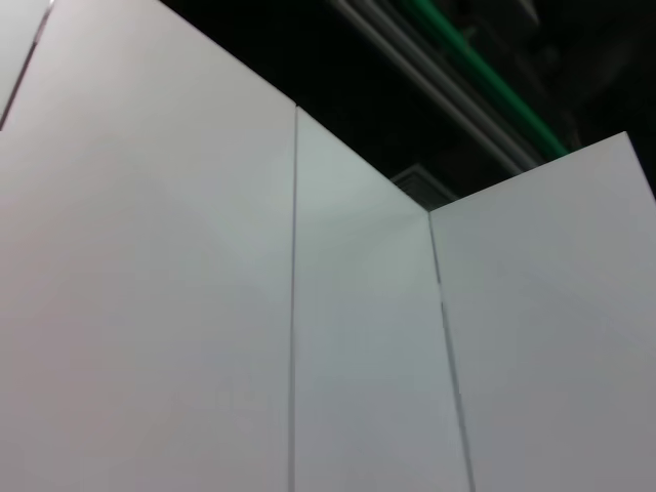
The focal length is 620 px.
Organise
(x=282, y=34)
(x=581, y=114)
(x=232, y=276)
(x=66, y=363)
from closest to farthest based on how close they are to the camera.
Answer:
(x=66, y=363), (x=232, y=276), (x=282, y=34), (x=581, y=114)

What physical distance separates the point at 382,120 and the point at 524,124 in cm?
49.4

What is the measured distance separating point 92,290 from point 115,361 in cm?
6.9

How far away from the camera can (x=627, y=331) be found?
2.874ft

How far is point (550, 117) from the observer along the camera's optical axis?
2384 millimetres

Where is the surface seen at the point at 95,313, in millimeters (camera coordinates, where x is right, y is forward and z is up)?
(-205, 571, -59)

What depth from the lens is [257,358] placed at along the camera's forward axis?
68.4 centimetres

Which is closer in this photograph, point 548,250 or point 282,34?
point 548,250

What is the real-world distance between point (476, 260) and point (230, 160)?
1.646 ft

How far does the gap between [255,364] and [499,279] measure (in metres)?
0.520

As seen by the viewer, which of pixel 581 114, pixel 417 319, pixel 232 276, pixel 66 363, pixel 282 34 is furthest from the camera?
pixel 581 114

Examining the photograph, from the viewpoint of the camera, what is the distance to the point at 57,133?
610 mm

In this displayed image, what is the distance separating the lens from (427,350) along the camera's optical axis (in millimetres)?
955

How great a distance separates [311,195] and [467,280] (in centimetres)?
34.7

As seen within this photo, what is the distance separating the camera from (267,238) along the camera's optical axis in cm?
78.0

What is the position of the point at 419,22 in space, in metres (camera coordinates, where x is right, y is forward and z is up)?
(0.303, 1.932, 0.698)

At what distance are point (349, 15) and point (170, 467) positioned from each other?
5.019 feet

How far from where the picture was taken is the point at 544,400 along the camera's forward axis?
902 mm

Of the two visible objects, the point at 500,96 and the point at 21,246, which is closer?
the point at 21,246

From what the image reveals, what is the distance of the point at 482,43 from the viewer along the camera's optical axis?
2110 millimetres

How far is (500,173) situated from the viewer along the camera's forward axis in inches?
89.65

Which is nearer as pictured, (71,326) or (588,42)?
(71,326)

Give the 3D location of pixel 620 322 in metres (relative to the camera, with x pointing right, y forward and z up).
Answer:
(0.422, 0.888, -0.104)
